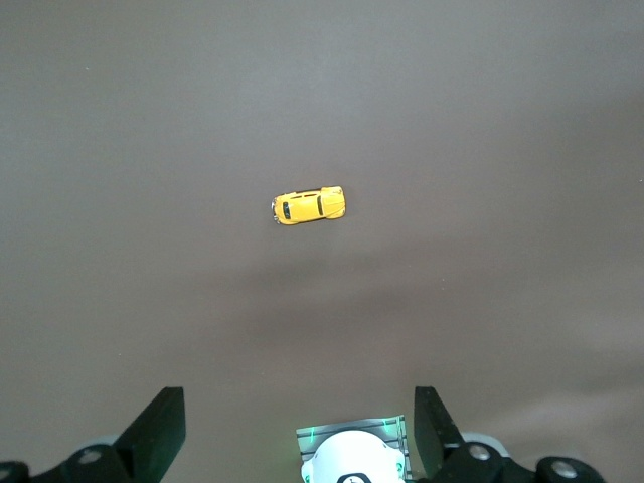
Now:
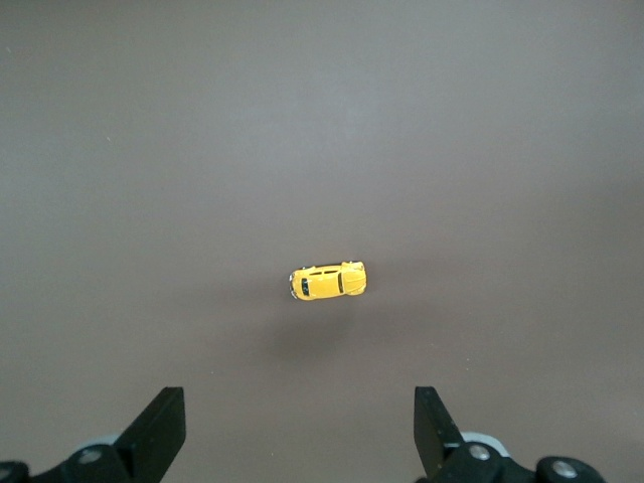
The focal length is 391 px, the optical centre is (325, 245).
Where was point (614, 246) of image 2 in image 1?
[580, 166]
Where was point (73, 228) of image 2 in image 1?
[60, 161]
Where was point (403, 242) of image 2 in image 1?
[379, 166]
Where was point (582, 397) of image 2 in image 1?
[548, 312]
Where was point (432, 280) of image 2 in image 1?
[407, 203]
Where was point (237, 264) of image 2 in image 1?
[221, 192]
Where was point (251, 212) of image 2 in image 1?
[232, 141]
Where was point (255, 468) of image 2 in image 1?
[247, 386]
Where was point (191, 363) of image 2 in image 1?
[182, 290]
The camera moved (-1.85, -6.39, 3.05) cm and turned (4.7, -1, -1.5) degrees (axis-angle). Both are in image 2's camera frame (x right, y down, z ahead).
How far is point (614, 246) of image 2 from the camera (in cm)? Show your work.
In image 1: (580, 166)
Lens distortion: small
Without the rotation = (580, 166) rotated by (-4.7, 1, 1.5) degrees = (588, 205)
Shift in y = 205 - 246 = -41 px
Pixels from centre = 205 - 245 = -40 px
Depth = (focal length × move down - pixels from centre × move ahead) / shift = (391 × (-6.39) - (-40) × 3.05) / (-41) = (-2498.49 - (-122)) / (-41) = -2376.49 / (-41) = 58.0 cm
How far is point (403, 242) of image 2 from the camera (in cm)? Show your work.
In image 1: (379, 166)
Lens distortion: small
Without the rotation = (379, 166) rotated by (-4.7, 1, 1.5) degrees = (387, 200)
Shift in y = 200 - 242 = -42 px
Pixels from centre = 200 - 245 = -45 px
Depth = (focal length × move down - pixels from centre × move ahead) / shift = (391 × (-6.39) - (-45) × 3.05) / (-42) = (-2498.49 - (-137.25)) / (-42) = -2361.24 / (-42) = 56.2 cm
